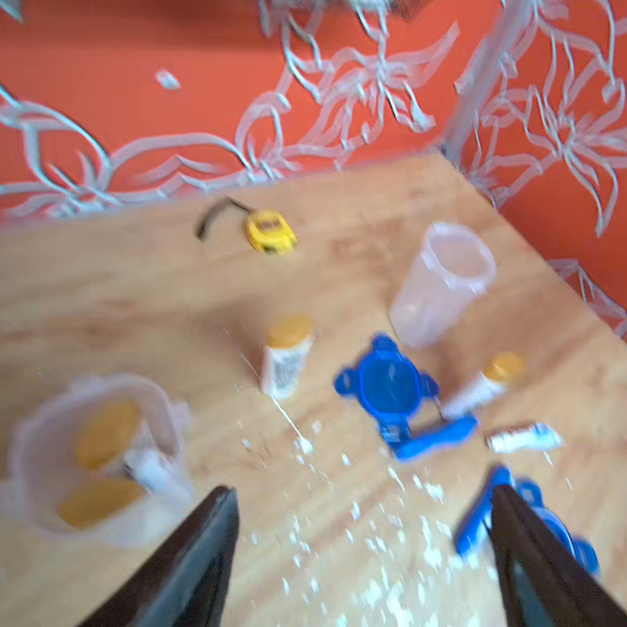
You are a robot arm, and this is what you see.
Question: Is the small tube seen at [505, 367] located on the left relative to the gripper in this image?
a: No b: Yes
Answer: a

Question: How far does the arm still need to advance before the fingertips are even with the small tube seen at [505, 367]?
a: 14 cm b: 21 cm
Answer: b

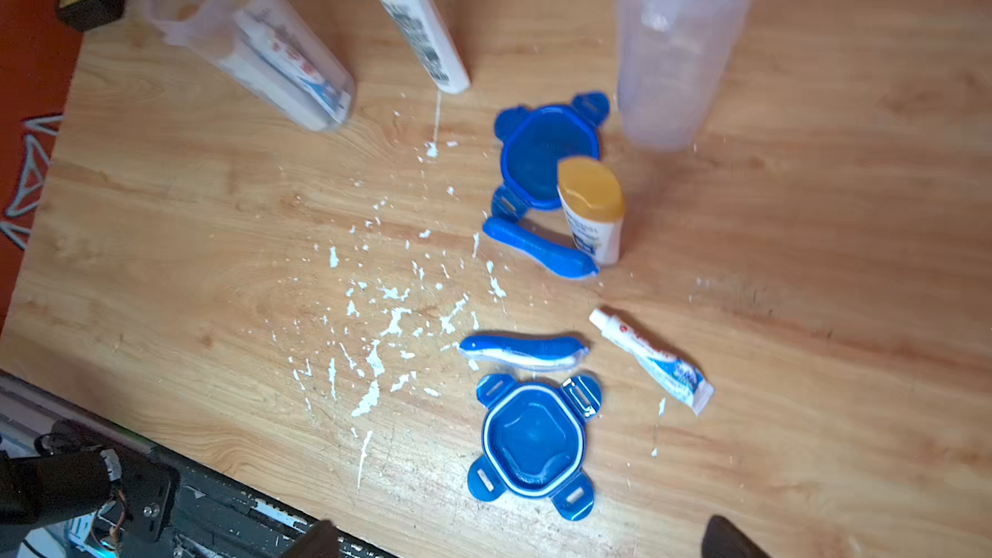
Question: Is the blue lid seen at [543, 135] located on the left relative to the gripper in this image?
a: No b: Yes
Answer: a

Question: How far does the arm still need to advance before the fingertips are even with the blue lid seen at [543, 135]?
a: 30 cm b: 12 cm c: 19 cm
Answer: a

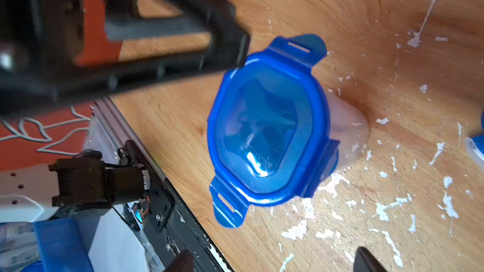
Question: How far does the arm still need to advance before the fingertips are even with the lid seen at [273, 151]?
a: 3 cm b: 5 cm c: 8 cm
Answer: b

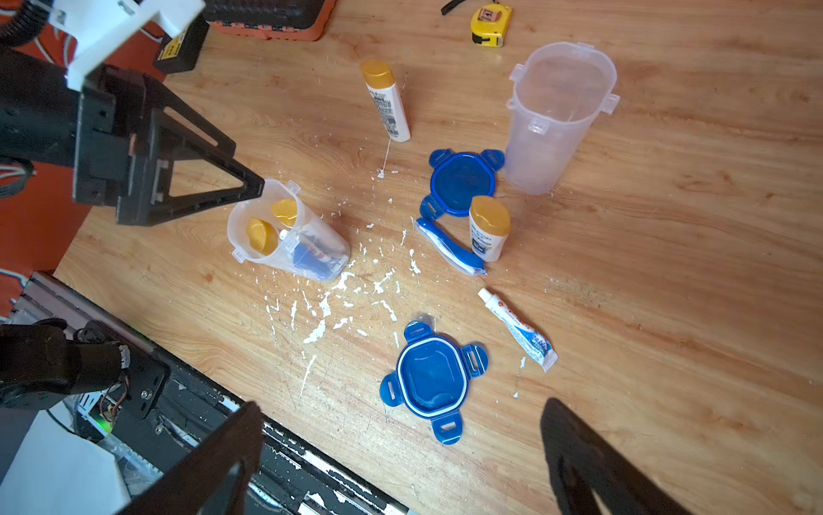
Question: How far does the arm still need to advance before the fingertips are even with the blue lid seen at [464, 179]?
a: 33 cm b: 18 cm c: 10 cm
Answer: a

